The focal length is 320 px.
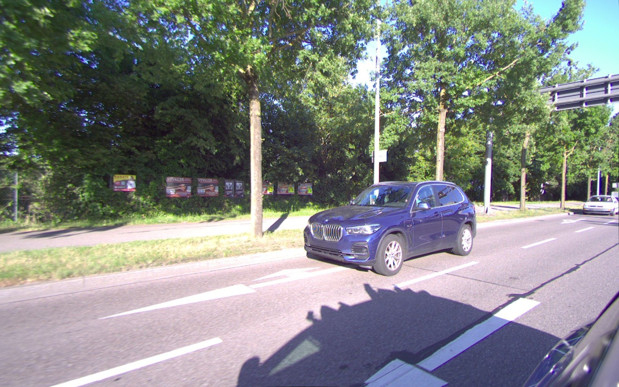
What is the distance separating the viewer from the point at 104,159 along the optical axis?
11299 mm

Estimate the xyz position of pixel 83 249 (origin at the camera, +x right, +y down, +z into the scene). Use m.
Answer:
(-4.79, 1.25, 6.90)

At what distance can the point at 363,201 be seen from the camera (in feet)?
26.2

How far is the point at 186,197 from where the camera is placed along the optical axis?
14.5 m

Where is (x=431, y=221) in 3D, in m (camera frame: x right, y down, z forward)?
(2.60, 0.63, 6.61)

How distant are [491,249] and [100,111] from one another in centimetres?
1446

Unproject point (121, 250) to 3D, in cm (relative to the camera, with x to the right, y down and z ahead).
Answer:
(-404, 128, 703)

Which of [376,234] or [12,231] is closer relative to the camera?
[376,234]

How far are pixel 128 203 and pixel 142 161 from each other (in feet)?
5.91

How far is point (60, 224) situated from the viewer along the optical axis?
10.0 meters

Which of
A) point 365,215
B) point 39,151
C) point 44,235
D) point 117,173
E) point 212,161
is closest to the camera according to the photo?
point 365,215

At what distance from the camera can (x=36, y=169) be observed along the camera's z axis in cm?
1069

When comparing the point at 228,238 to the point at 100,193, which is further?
the point at 100,193

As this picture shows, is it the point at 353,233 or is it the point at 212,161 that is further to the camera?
the point at 212,161

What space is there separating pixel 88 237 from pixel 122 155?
5.25 meters

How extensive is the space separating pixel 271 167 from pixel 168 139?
5.26 m

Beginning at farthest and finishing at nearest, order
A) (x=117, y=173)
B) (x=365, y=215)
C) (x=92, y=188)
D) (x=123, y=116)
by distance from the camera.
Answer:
(x=123, y=116)
(x=117, y=173)
(x=92, y=188)
(x=365, y=215)

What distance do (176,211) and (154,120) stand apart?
410cm

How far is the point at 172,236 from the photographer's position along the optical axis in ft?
29.9

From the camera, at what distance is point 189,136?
1444cm

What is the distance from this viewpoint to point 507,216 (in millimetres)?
16292

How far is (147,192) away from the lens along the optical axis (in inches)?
512

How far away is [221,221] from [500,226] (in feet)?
37.9
